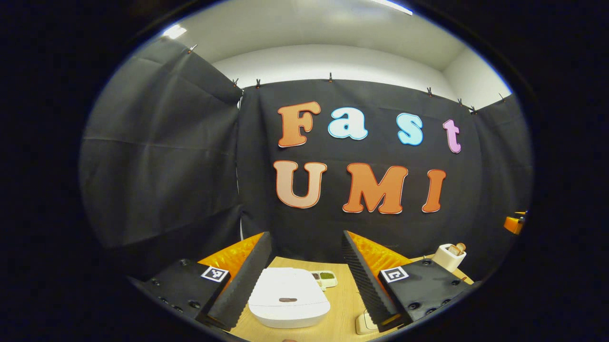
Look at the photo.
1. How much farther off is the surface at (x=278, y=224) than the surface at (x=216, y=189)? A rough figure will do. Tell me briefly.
Just about 13 centimetres.
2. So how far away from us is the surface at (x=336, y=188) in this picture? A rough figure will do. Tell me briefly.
Estimated at 78 centimetres.
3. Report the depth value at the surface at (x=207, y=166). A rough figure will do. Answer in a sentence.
It's 68 centimetres away.
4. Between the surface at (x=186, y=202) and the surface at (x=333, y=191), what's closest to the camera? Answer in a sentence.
The surface at (x=186, y=202) is closest.
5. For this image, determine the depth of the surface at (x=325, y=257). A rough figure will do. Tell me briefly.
Around 80 centimetres.
